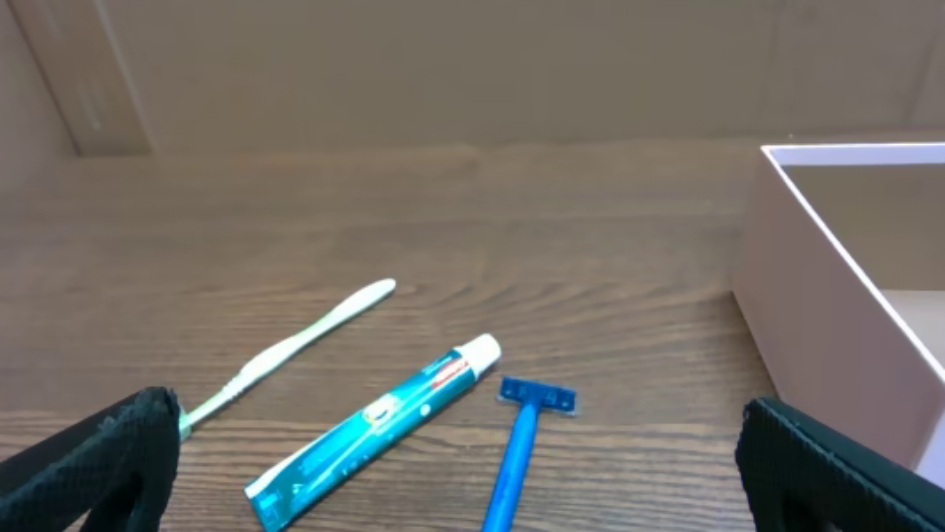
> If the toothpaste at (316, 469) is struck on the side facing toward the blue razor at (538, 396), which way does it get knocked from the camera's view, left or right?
left
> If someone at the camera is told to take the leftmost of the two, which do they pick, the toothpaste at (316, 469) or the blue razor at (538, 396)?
the toothpaste
